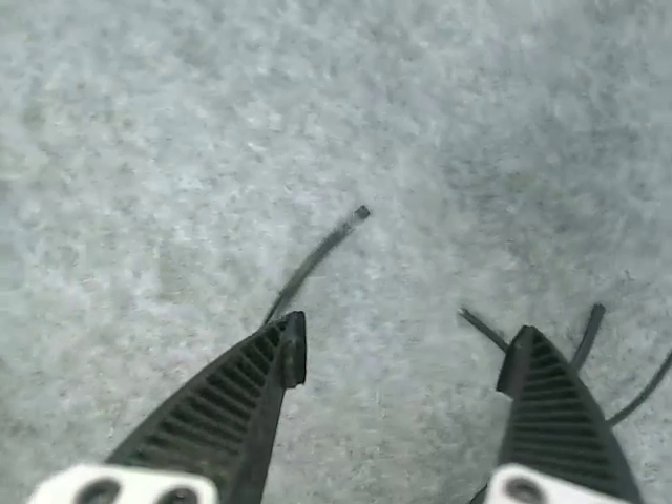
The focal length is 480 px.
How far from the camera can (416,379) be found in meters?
0.234

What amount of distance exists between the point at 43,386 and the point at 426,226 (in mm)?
192

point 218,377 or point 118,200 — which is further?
point 118,200

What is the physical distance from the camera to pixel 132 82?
0.201 metres

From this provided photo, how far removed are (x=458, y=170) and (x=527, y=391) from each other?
0.450 ft

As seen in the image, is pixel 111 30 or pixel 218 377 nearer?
pixel 218 377

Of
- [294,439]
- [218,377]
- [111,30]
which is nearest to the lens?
[218,377]

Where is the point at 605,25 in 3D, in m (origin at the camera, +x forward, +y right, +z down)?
(0.214, 0.123, -0.099)

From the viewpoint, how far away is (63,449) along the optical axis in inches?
8.91

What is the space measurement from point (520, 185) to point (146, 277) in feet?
0.580

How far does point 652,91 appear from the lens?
0.220 m

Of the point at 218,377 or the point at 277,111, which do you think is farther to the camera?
the point at 277,111

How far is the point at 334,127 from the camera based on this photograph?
0.694 feet

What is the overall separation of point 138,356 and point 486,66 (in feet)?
0.675

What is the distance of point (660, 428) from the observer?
250 mm

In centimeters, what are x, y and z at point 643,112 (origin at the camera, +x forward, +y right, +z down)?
(22.1, 14.5, -6.2)

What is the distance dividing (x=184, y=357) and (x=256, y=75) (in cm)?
13.2

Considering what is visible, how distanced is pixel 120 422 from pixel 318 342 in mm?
101

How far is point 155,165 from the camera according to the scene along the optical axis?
208mm

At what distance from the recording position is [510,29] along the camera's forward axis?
0.692 feet

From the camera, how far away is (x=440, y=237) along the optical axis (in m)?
0.224

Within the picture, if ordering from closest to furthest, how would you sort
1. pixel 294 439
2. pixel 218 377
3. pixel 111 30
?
pixel 218 377
pixel 111 30
pixel 294 439

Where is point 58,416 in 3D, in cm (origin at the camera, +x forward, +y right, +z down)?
(22.3, -12.7, 7.9)
